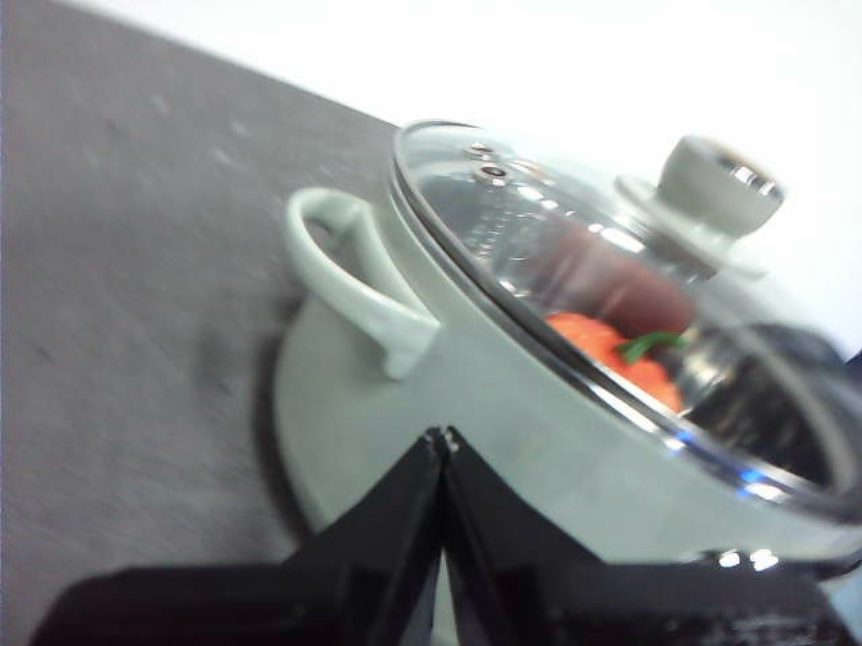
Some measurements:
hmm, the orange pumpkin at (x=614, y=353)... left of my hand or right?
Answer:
Pretty sure it's right.
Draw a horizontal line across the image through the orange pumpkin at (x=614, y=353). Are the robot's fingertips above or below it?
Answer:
In the image, the robot's fingertips are below the orange pumpkin at (x=614, y=353).
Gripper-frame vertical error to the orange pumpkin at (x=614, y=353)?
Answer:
The gripper should go 0.043 m down.
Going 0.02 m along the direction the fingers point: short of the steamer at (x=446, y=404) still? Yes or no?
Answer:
yes
